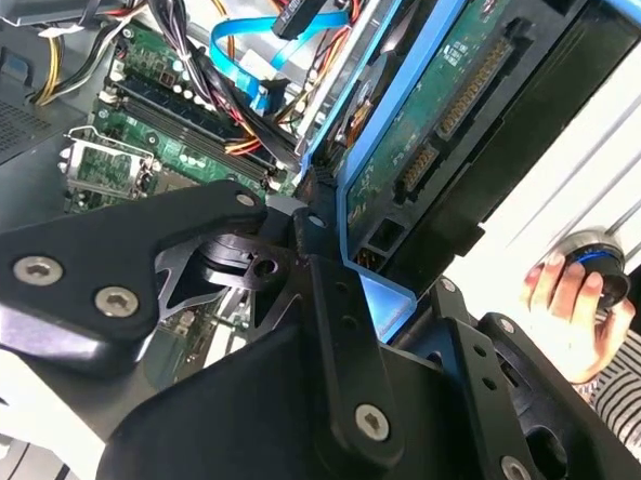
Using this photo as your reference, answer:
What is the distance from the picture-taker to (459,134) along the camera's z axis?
0.346ft

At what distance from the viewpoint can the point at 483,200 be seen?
4.36 inches

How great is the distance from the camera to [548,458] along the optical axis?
0.296 feet

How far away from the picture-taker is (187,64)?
27.6 cm

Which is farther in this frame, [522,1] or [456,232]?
[456,232]

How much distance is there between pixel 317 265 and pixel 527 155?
5.9 centimetres

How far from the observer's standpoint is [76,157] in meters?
0.356

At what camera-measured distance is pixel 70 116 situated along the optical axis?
361 mm

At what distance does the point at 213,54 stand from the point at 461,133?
0.464 feet

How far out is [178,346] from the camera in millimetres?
428

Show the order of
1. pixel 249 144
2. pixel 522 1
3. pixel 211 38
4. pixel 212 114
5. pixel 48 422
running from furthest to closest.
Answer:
pixel 212 114 > pixel 249 144 > pixel 211 38 > pixel 522 1 > pixel 48 422

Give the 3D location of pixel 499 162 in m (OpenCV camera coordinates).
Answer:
(0.045, -0.019, 0.106)

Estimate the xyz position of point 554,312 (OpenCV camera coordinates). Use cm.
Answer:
(22.2, 6.9, 40.1)

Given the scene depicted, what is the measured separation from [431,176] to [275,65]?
0.224 meters

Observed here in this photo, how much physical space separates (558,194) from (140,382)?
42.6 cm

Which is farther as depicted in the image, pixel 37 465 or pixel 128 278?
pixel 37 465

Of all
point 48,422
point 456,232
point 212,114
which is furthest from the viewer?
point 212,114

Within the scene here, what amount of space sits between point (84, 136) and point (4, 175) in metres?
0.082

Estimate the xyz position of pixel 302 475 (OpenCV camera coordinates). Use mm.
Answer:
(-2, 32, 59)

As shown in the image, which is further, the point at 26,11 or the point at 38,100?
the point at 38,100

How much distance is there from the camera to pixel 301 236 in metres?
0.109

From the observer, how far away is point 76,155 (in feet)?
1.167

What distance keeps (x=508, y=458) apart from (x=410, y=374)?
0.023 metres
